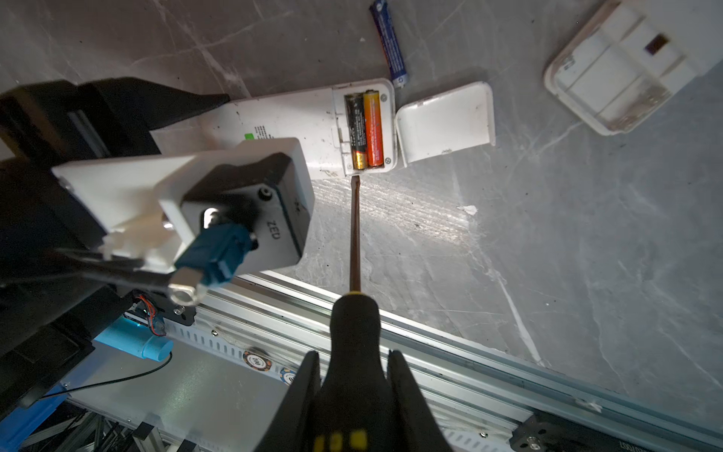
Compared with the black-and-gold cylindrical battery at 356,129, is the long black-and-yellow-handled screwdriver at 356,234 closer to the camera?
Yes

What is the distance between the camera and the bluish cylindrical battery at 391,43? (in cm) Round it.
15 cm from the camera.

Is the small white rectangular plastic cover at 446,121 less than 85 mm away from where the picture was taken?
No

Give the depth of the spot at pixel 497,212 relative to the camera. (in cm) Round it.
It's 18 cm away.

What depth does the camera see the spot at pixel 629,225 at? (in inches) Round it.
About 7 in.

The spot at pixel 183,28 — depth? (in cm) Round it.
Looks like 17 cm.

